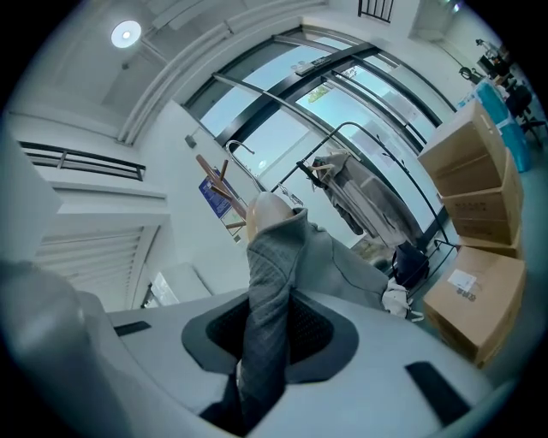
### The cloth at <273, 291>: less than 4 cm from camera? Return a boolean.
False

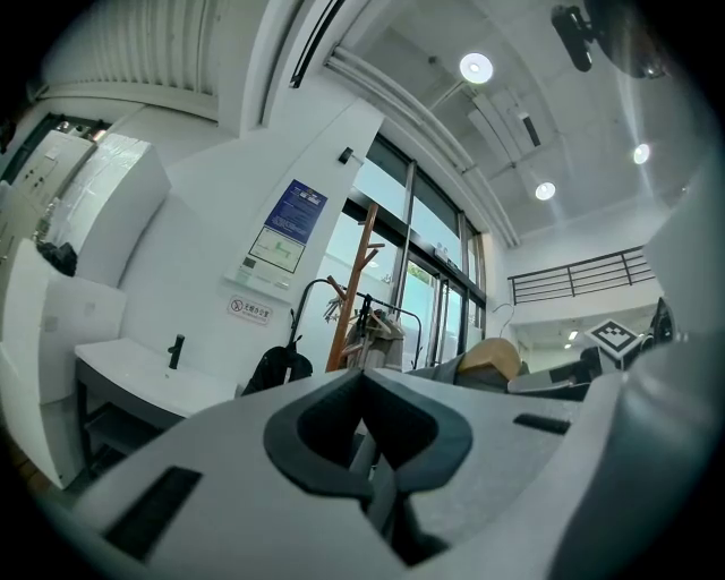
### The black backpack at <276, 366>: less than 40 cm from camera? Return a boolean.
False

